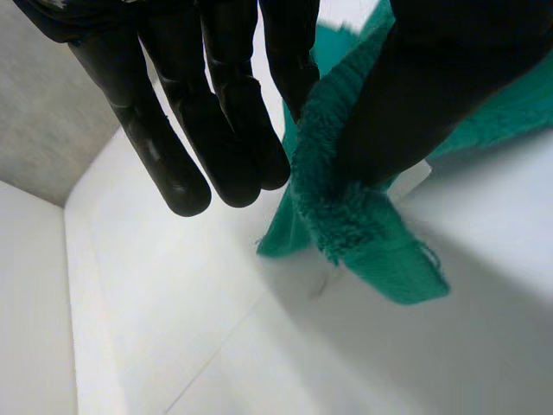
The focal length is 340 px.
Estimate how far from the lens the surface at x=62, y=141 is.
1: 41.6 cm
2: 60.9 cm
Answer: 2
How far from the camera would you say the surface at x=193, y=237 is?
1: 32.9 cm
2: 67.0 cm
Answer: 1
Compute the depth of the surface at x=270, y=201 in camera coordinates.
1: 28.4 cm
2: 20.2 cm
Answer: 1
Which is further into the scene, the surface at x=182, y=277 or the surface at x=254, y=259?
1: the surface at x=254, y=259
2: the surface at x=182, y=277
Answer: 2
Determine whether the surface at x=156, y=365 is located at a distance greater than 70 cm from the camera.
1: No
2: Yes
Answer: 1
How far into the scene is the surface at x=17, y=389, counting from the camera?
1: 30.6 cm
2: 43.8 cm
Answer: 1
